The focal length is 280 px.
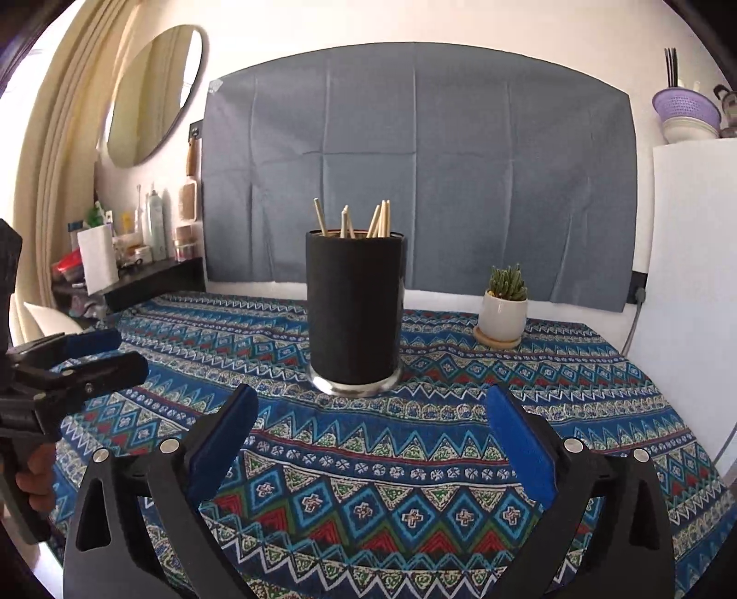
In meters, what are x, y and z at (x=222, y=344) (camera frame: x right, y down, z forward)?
(-0.216, 0.056, 0.383)

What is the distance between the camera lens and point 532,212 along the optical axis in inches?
20.32

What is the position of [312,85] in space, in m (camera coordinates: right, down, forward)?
(-0.131, -0.522, 0.511)

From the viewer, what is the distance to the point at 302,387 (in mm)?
301

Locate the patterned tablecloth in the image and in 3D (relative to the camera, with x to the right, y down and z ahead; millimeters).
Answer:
(460, 443), at (82, 121, 221)

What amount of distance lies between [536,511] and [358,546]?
13.2cm

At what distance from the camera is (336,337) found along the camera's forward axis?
0.279 m

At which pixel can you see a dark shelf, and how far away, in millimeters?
(151, 276), 540 millimeters

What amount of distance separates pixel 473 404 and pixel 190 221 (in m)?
0.811

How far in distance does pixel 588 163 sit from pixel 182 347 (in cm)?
88.7

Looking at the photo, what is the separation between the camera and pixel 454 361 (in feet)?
1.183

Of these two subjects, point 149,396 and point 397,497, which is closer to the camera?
point 397,497

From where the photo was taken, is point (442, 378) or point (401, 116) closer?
point (442, 378)

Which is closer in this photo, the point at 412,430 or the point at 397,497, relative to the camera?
the point at 397,497

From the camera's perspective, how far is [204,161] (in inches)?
24.47

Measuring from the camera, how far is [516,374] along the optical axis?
32.5 cm

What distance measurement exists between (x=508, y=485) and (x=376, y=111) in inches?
26.26

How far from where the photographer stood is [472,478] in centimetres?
18.2

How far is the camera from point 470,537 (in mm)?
133

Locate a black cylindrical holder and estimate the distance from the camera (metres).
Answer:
(355, 308), 0.266 metres

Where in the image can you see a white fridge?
(690,276)

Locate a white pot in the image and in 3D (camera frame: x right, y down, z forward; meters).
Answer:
(501, 313), at (0.196, 0.010, 0.382)
